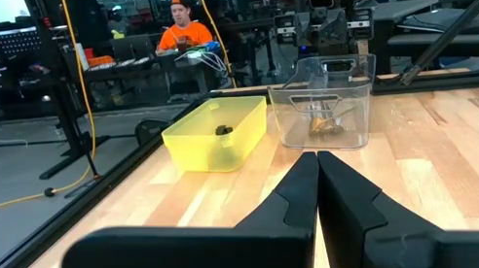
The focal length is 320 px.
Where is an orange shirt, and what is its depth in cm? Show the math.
Location: (179, 38)
Endpoints: (161, 38), (210, 33)
Apparent size = √((210 − 161)² + (38 − 33)²) = 49 px
Real size ≈ 41.4 cm
Depth = focal length × real size ÷ apparent size = 320 × 41.4 ÷ 49 = 270.4 cm
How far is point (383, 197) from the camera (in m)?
0.071
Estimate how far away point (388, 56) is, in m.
1.062
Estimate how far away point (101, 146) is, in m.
2.969
